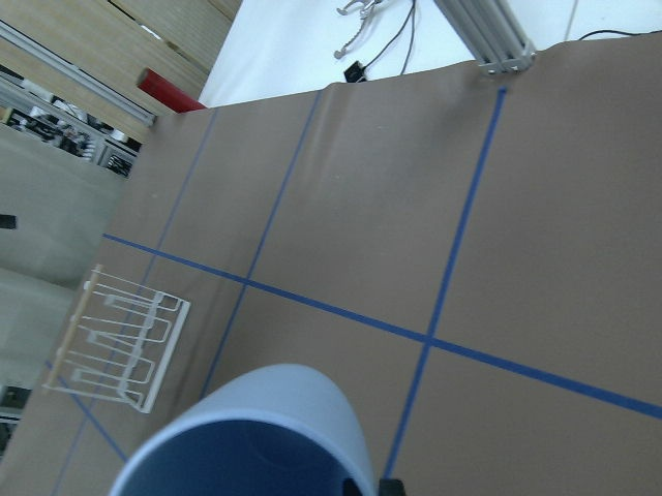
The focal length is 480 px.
Operator: Depth of pixel (574, 174) from the viewer, in centimeters? Tell me briefly.
Robot: Pixel (574, 174) sits about 54.1 centimetres away.
Operator: If I drew a straight line from pixel (472, 287) to pixel (336, 225), how long would it be, in centimeters? Tell me briefly.
Robot: I get 28.4 centimetres.
Operator: Estimate how far from the lens pixel (262, 330) is. In centimeters, please. Tell me briefly.
Robot: Its depth is about 83.4 centimetres.
